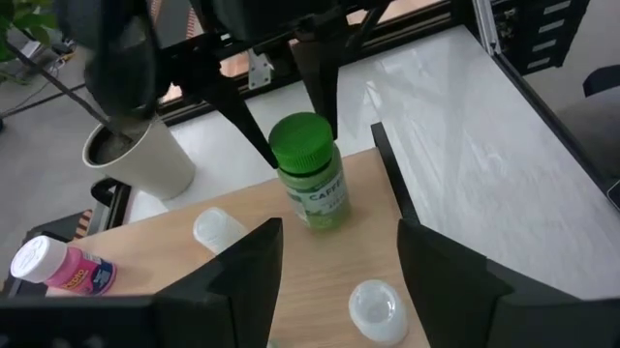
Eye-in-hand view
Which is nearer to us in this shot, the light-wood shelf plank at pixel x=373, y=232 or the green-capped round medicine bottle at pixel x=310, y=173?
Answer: green-capped round medicine bottle
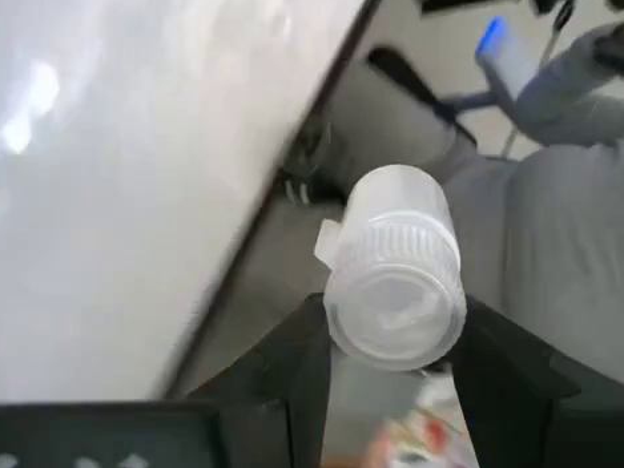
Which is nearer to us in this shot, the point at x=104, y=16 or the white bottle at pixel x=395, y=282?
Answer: white bottle at pixel x=395, y=282
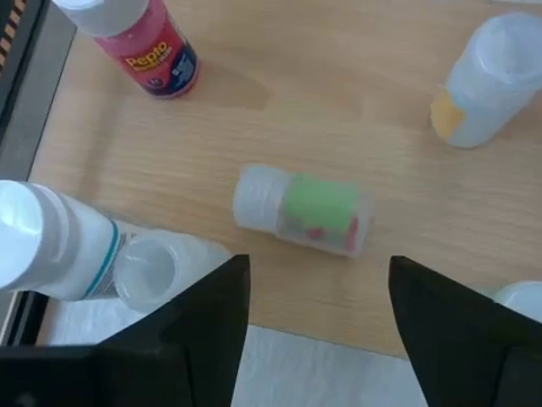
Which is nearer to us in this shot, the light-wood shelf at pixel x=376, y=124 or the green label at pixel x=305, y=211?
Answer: green label
